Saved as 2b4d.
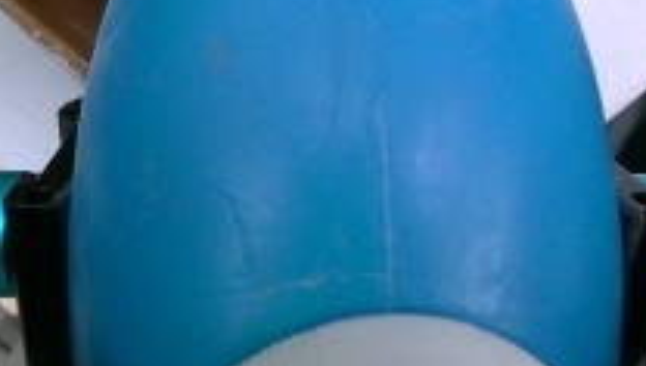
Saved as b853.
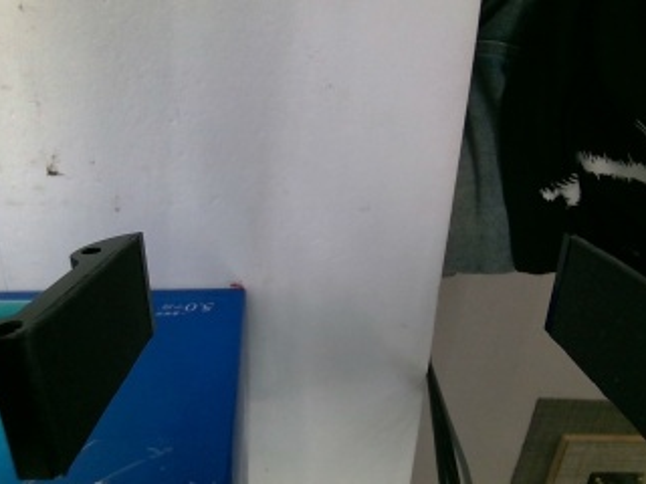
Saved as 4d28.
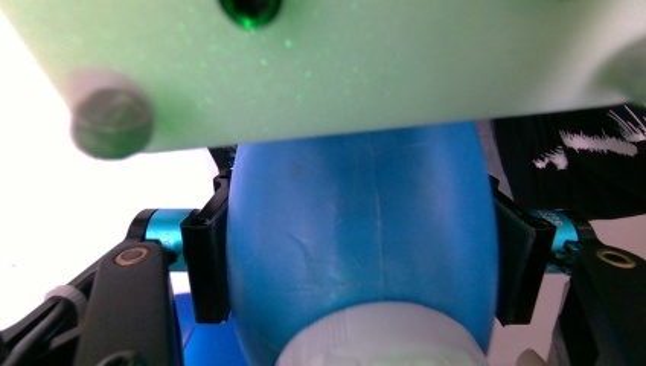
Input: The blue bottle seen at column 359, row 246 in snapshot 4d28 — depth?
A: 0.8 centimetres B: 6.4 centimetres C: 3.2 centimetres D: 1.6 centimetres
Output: B
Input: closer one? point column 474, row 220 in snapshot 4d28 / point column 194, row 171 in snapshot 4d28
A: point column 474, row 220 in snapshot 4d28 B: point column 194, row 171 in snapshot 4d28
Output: A
